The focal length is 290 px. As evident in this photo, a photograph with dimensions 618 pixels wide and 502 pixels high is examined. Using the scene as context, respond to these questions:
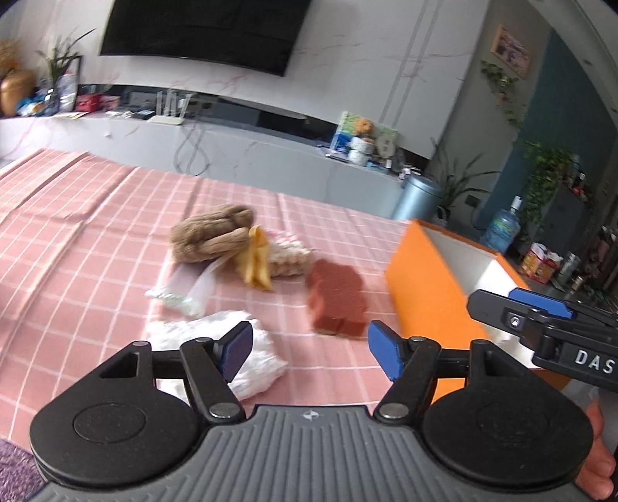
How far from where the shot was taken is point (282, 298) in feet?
1.196

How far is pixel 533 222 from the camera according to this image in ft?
6.923

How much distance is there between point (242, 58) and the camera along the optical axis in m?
1.293

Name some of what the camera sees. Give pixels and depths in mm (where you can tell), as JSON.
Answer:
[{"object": "crumpled white bag", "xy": [263, 359], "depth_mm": 253}, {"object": "orange box", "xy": [421, 285], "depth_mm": 365}, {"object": "clear wrapper", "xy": [185, 293]}, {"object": "red-brown sponge", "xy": [336, 299], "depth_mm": 342}, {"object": "pink checked cloth", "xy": [97, 239], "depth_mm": 327}]

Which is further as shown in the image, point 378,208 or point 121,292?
point 378,208

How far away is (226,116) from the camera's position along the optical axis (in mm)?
1568

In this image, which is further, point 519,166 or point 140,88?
point 519,166

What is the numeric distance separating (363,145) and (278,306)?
1.539 m

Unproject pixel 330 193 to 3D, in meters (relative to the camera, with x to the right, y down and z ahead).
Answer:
(0.115, -0.391, 1.705)

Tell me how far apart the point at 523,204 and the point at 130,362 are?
3002 millimetres

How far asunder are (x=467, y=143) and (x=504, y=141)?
0.426m

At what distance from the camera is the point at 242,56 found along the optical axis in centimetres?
128.5

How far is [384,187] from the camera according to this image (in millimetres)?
1732

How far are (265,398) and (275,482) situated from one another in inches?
8.64

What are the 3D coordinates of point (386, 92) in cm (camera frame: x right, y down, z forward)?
(48.9, -108.1, 160.8)

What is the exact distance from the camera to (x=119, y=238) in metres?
0.348

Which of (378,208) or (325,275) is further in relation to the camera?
(378,208)

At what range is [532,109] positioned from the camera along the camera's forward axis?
1699 mm
